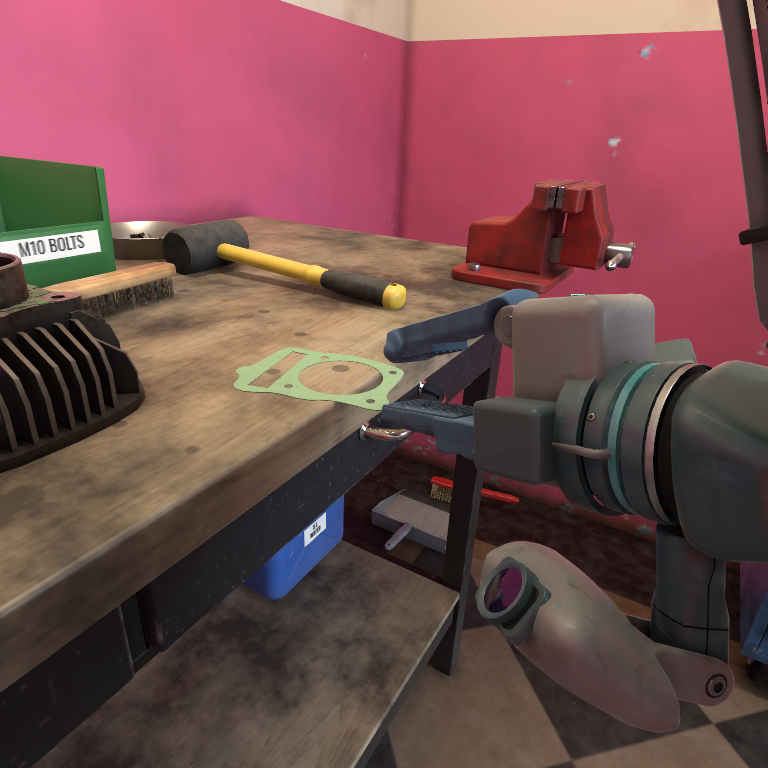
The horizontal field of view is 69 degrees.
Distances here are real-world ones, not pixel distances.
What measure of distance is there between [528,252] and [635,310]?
0.505 meters

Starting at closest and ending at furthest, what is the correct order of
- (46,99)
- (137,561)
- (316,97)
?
(137,561), (46,99), (316,97)

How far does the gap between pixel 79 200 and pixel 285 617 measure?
771mm

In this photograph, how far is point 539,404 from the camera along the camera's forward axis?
8.93 inches

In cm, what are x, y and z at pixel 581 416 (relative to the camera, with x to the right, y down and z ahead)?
(7.7, 1.3, 21.5)

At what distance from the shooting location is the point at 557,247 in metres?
0.705

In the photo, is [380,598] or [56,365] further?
[380,598]

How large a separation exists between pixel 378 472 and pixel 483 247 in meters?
1.283

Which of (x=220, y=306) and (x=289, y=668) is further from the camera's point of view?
(x=289, y=668)

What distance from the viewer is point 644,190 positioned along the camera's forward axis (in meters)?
1.349

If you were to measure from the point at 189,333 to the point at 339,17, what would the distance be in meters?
1.091

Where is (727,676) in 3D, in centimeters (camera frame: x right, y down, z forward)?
(13.1, 11.1, 21.0)

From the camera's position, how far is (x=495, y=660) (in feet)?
4.094

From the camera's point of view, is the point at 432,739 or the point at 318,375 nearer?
the point at 318,375

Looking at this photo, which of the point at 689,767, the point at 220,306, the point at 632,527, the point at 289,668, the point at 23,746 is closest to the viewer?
the point at 23,746

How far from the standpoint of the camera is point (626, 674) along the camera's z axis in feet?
0.579

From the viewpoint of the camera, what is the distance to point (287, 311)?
1.883ft

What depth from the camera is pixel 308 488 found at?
494mm

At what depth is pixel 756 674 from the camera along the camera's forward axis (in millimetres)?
1190

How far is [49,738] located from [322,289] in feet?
1.573

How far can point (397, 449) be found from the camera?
2.030m

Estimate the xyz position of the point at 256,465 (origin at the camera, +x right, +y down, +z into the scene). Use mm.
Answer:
(-76, 48, 329)

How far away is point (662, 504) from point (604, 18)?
1.445 metres
